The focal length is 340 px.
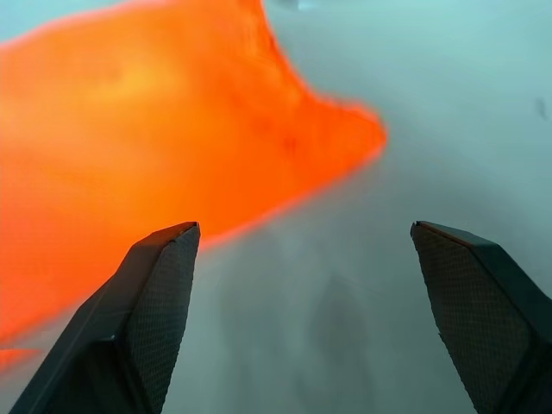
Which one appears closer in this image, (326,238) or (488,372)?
(488,372)

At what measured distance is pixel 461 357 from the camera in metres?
0.076

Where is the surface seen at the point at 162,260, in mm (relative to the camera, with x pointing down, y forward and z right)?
(11, 72, -24)

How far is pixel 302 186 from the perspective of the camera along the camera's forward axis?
14.9cm

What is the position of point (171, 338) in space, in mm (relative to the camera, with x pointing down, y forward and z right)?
(29, 76, -24)

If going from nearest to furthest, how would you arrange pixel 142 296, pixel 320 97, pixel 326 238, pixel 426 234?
pixel 142 296 < pixel 426 234 < pixel 326 238 < pixel 320 97

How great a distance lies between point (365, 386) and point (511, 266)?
0.179 ft

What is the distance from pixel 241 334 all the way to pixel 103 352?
5.9 cm

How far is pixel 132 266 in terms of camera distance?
0.229 feet

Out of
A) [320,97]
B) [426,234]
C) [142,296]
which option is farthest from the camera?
[320,97]

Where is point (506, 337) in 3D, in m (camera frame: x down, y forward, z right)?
(0.023, 0.062, 0.042)

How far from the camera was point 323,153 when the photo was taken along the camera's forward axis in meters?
0.159

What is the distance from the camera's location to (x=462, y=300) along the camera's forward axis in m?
0.075

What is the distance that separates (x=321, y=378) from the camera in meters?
0.102

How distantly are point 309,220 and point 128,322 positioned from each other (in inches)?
3.48

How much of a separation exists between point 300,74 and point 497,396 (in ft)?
0.571

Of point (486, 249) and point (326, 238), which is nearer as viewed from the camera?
point (486, 249)

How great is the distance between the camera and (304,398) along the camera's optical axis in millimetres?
100

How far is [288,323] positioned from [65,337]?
7.0 cm

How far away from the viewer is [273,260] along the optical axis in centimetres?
12.6

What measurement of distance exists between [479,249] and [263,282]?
70 millimetres

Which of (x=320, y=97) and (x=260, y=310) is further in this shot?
(x=320, y=97)

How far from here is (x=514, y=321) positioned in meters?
0.060
